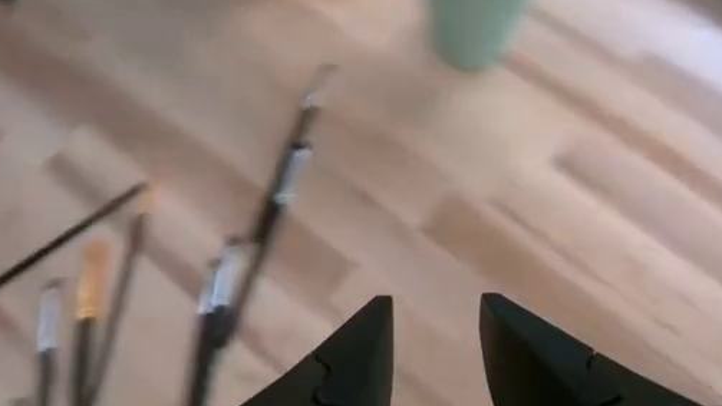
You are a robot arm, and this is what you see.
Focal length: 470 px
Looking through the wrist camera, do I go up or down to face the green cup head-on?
up

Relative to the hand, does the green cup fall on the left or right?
right

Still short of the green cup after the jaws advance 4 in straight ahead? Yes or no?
Yes

